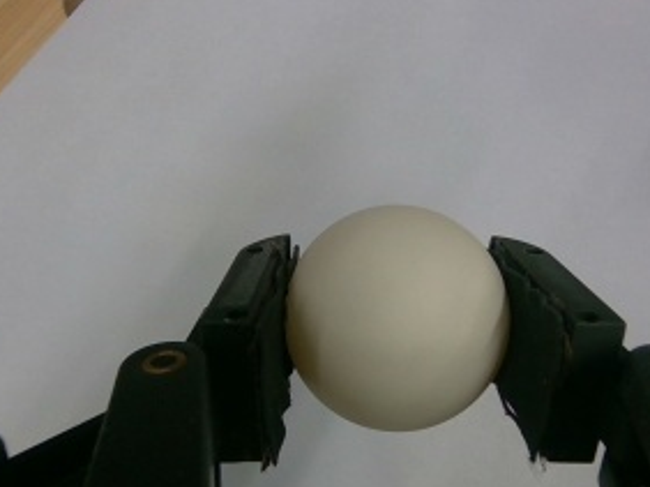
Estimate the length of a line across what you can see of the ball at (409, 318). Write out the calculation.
Actual size ≈ 3.9 cm
Edges: (286, 318), (508, 318)
Size in the image = 508 - 286 = 222 px
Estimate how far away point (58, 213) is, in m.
0.246
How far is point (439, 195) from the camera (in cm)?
24.2
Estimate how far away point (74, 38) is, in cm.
27.6
